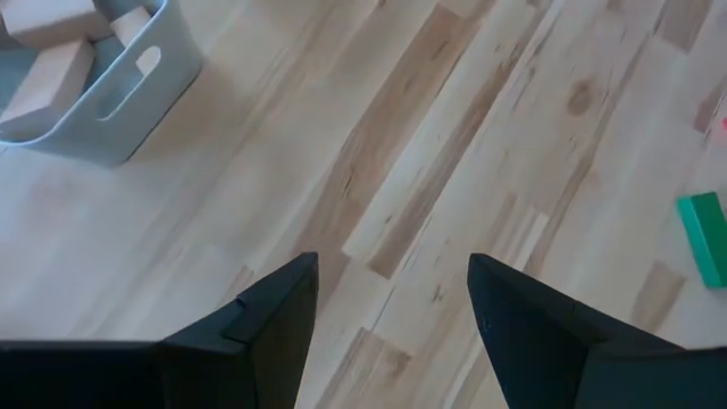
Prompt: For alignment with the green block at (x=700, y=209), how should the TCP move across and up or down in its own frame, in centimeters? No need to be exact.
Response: right 27 centimeters; down 5 centimeters

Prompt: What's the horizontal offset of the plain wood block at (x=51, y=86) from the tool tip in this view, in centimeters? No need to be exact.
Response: left 20 centimeters

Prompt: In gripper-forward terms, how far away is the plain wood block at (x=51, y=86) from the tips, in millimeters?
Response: approx. 135 millimeters

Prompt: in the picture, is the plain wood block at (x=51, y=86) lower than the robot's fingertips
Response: no

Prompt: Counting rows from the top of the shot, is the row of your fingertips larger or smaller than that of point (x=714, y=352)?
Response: smaller

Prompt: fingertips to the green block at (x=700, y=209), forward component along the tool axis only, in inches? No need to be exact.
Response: approx. 7 inches

